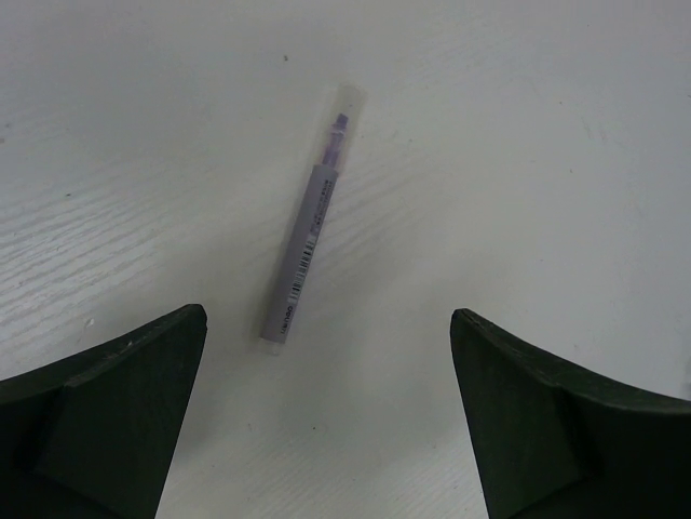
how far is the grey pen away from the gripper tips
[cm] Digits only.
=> 3.8
